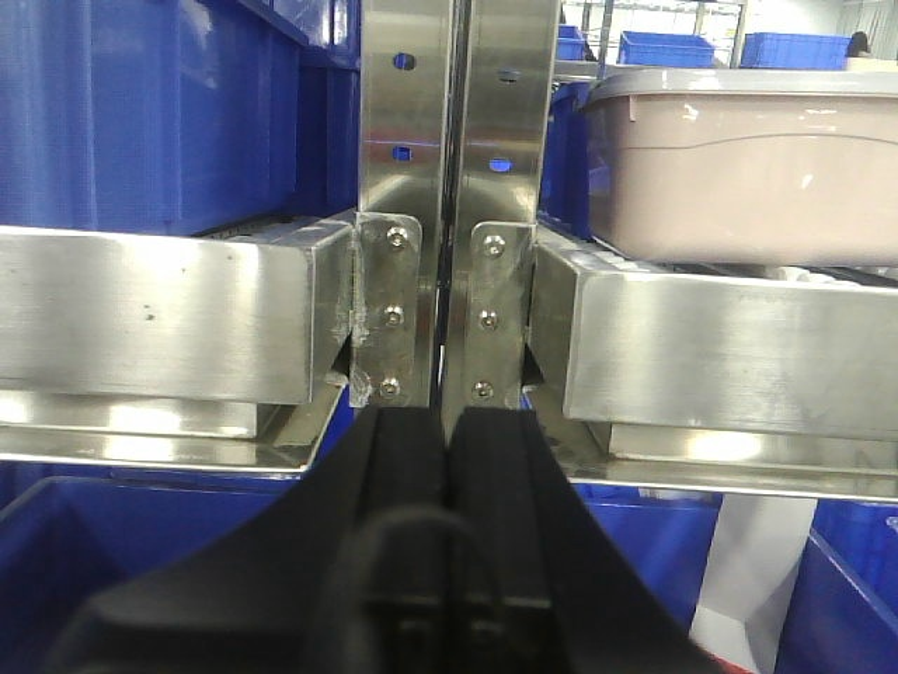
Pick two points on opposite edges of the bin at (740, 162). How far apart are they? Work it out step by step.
Physical size ≈ 14.7 cm
Endpoints: (739, 263), (741, 70)
Size in the image = √((741 − 739)² + (263 − 70)²) = 193 px
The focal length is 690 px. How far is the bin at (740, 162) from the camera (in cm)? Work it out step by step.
Depth = focal length × physical size / size in the image = 690 × 14.7 / 193 = 52.6 cm
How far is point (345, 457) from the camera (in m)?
0.094
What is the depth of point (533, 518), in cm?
8.2
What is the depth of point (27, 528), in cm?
79.3
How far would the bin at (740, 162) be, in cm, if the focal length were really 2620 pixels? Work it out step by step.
Depth = focal length × physical size / size in the image = 2620 × 14.7 / 193 = 199.6 cm
